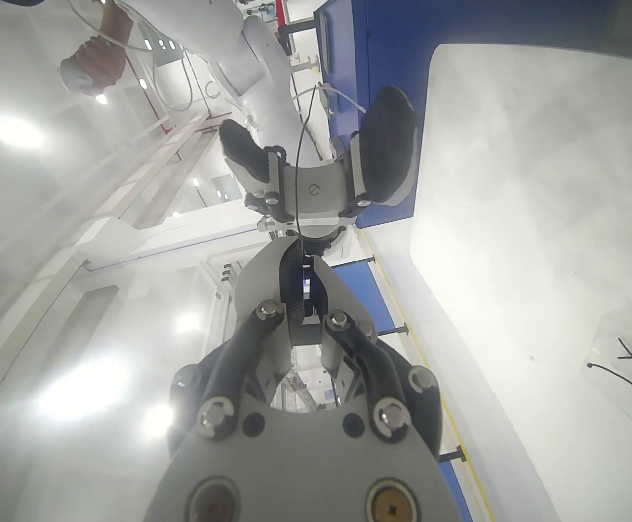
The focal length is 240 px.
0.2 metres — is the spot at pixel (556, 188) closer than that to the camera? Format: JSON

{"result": false}

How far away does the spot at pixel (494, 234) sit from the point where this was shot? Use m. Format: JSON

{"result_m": 0.418}

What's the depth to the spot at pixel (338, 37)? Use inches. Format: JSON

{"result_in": 24.0}

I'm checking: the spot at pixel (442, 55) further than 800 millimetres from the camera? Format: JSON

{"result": false}

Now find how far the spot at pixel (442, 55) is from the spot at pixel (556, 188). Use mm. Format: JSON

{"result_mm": 345}

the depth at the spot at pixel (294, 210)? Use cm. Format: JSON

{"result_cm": 18.2}

